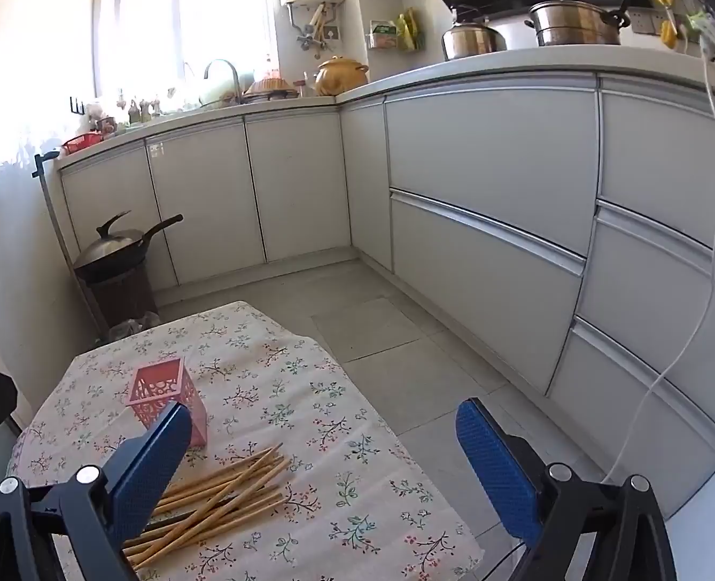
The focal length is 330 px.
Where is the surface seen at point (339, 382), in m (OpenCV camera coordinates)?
(-0.025, 0.136, 0.474)

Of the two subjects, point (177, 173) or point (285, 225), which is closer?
point (177, 173)

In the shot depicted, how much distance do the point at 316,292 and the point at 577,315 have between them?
39.62 inches

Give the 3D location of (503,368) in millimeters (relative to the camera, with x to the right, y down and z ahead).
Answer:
(398, 200, 810)

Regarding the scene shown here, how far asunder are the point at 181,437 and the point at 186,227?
1.314 metres

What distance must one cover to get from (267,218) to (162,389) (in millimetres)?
1058

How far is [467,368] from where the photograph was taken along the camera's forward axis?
0.872m

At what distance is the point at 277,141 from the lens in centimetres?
121.5

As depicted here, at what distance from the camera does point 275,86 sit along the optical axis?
1.263 metres

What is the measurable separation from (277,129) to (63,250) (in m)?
0.918

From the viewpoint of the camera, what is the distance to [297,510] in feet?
0.960

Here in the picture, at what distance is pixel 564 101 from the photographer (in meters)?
0.414

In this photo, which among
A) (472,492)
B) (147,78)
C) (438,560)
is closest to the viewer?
(438,560)

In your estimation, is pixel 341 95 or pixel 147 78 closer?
pixel 341 95

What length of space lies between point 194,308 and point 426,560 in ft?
4.198

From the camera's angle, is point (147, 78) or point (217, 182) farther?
point (147, 78)

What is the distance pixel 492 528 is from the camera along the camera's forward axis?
452mm

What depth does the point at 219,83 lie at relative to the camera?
130.3cm

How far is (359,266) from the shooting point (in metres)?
1.526

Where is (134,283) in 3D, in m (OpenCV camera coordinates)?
(-0.771, -0.037, 0.958)

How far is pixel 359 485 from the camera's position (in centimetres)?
31.9

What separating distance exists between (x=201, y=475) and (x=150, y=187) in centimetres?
115.9

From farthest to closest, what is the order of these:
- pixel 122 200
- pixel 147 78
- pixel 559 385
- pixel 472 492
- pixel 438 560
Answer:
pixel 147 78 > pixel 122 200 > pixel 559 385 > pixel 472 492 > pixel 438 560
